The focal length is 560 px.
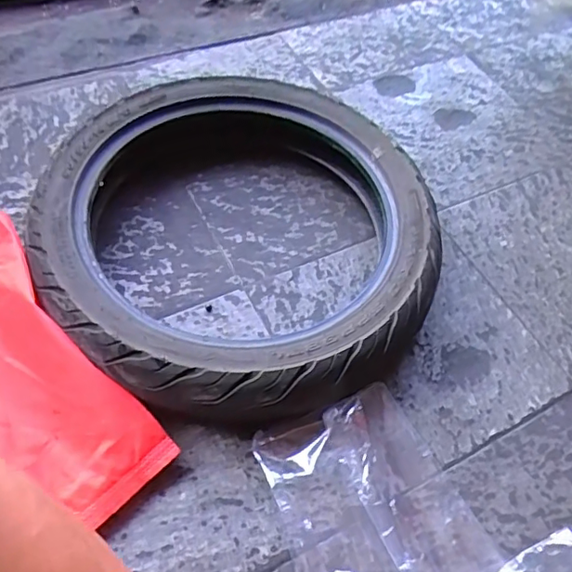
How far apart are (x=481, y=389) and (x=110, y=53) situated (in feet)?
2.441

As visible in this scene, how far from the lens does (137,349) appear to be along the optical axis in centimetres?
52.5

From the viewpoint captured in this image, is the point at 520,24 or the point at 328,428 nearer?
the point at 328,428

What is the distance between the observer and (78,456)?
0.524m

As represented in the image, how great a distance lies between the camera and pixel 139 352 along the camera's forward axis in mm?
524

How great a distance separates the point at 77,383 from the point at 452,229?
0.501 metres

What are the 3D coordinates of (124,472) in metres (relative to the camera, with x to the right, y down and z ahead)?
(-0.150, 0.173, 0.520)

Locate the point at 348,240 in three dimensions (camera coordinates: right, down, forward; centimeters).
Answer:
(8.1, -5.8, 72.4)

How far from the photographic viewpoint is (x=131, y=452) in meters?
0.523

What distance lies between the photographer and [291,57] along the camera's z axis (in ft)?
2.914

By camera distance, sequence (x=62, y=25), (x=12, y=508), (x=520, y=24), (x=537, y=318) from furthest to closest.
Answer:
(x=520, y=24), (x=62, y=25), (x=537, y=318), (x=12, y=508)

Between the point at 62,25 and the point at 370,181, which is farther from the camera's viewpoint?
the point at 62,25

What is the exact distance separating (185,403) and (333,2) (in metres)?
0.879

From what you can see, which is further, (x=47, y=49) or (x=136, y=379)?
(x=47, y=49)

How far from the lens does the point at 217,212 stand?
0.732m

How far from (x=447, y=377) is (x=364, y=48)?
1.847 feet

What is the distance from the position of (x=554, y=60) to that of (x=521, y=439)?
66.7cm

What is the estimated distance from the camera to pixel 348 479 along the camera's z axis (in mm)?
559

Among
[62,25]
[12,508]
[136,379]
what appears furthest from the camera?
[62,25]

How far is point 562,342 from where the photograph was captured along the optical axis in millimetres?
671

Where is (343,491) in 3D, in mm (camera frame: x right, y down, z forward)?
(57, 206, 560)

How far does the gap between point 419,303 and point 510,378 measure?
152 millimetres

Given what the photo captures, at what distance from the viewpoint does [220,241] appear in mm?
710
